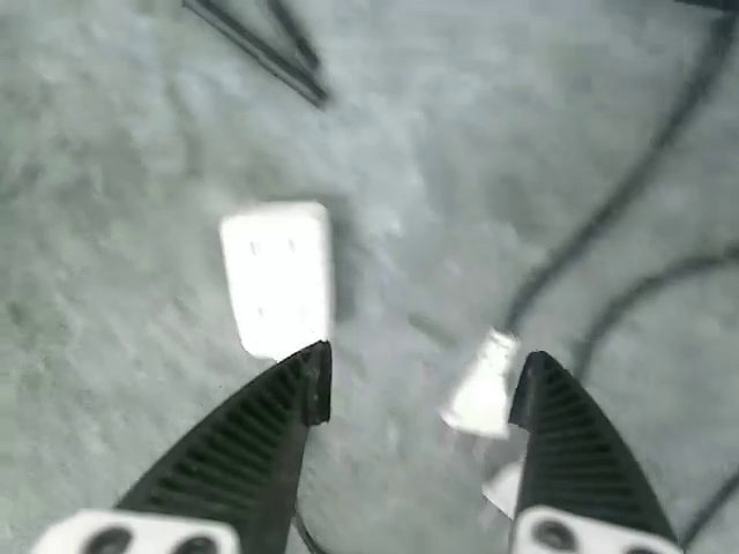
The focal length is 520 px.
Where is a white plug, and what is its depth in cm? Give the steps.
Location: (275, 242)
Edge pixels: (229, 287), (332, 273)
Size in the image = sqrt((332 - 229)^2 + (287 - 273)^2) = 104 px
True size ≈ 3.3 cm
Depth = focal length * true size / size in the image = 520 * 3.3 / 104 = 16.5 cm
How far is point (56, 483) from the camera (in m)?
0.218
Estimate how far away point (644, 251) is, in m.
0.180
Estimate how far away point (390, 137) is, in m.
0.164
